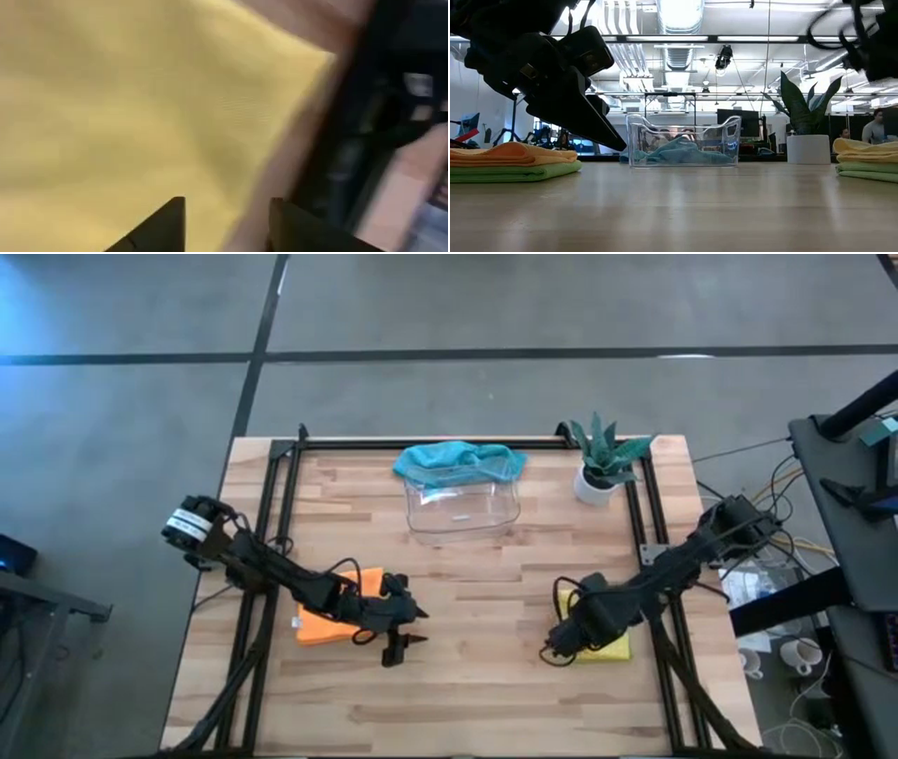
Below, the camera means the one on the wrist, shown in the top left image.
Query: Sideways and up-down adjustment to point the claw at the yellow cloth near (78,132)? Report lengths in inches. No need to be exact. Say it as you would aloud.
Result: Three inches to the left / one inch up
Query: Still short of the yellow cloth near (78,132) after the jaws advance 0.85 inches straight ahead?
Result: Yes
